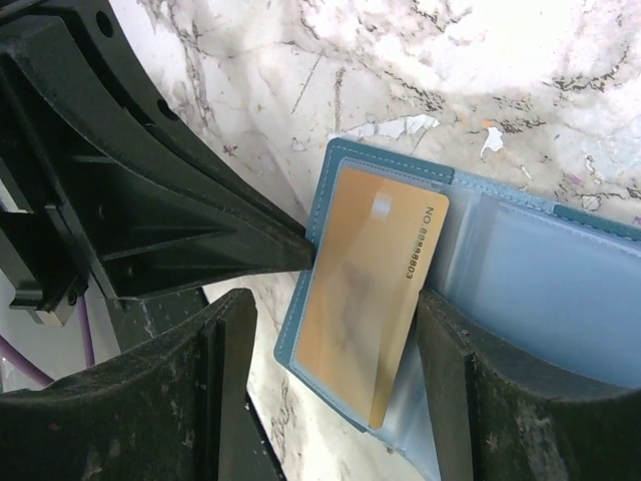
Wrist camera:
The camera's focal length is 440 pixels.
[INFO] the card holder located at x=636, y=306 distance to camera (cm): 11
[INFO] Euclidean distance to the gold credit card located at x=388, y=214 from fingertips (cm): 4
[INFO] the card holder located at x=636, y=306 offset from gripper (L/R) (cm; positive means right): 8
